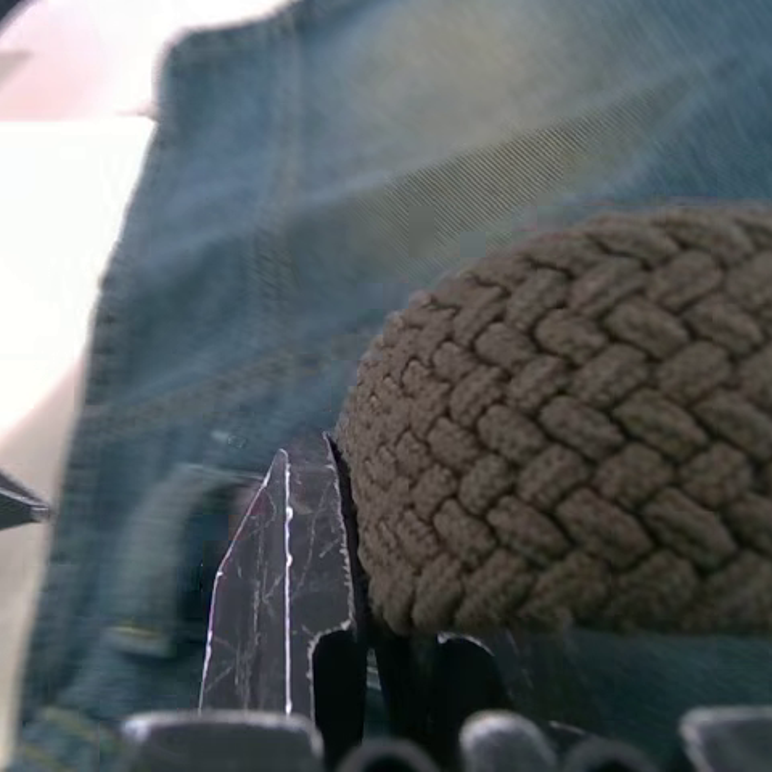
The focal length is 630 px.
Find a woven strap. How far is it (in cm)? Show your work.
Position in the image: (579, 433)
Opposite edges: (579, 227), (579, 624)
Size in the image = 624 - 227 = 397 px
True size ~ 3.8 cm
Distance = focal length * true size / size in the image = 630 * 3.8 / 397 = 6.0 cm
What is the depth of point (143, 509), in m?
0.181
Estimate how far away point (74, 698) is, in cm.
15.7
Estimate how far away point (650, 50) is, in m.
0.179
